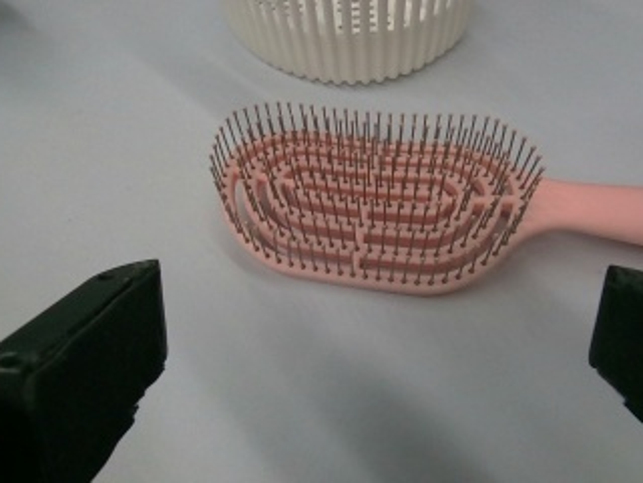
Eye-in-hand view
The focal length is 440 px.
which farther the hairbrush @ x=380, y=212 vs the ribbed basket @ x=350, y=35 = the ribbed basket
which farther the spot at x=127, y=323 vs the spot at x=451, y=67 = the spot at x=451, y=67
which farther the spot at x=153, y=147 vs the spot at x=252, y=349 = the spot at x=153, y=147
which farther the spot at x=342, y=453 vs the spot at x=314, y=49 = the spot at x=314, y=49
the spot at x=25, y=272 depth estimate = 191 mm
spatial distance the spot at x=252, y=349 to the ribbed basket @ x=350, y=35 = 142 mm
